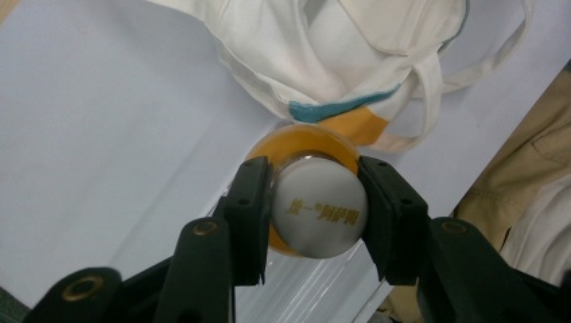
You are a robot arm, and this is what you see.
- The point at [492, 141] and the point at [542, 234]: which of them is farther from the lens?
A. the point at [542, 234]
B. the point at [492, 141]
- A.
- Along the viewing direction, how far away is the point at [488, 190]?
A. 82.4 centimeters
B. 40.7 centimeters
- B.
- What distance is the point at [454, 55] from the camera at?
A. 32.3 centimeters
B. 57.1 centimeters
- A.
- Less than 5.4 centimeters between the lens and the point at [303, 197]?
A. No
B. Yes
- A.
